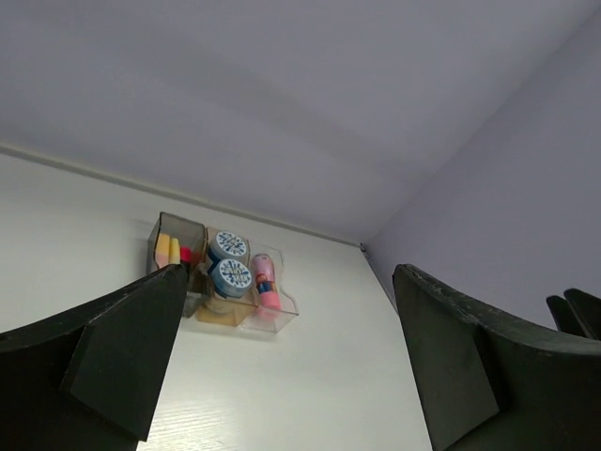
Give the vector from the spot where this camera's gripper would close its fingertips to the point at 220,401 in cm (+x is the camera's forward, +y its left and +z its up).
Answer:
(35.3, 10.8, -21.8)

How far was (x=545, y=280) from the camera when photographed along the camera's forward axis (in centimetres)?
77.9

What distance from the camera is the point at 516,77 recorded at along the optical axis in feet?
2.874

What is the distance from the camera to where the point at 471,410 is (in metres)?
0.081

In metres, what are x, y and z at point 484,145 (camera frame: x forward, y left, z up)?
(0.940, -0.466, 0.220)

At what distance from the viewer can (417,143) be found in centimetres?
92.8

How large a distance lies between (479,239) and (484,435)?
0.916 m

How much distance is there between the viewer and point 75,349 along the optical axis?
0.255 feet

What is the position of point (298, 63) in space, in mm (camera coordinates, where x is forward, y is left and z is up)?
(680, 9, 311)

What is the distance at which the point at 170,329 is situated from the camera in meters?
0.132

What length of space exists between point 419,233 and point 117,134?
785mm

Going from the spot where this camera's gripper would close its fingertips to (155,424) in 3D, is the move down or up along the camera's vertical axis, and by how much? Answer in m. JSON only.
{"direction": "down", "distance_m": 0.214}

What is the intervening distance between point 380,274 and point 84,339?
1.072 metres

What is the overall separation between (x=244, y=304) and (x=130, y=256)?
20.2 cm

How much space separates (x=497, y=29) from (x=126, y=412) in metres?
0.933

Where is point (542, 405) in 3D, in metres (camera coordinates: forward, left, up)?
(0.059, -0.039, -0.029)

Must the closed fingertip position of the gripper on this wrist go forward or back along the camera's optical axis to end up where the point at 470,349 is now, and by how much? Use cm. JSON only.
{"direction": "back", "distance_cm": 6.8}

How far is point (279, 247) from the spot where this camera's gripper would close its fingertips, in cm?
71.5

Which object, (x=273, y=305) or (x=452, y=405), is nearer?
(x=452, y=405)

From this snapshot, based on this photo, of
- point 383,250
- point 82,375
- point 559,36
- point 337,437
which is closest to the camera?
point 82,375

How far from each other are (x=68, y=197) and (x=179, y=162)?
218 millimetres

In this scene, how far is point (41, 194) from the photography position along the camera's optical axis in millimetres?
569

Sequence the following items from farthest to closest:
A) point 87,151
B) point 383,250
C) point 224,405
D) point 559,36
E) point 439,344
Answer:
point 383,250 > point 559,36 > point 87,151 > point 224,405 > point 439,344

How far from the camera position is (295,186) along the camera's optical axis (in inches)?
35.38

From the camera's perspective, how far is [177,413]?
458 millimetres

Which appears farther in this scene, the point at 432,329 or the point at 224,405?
the point at 224,405

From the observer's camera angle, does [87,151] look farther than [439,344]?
Yes
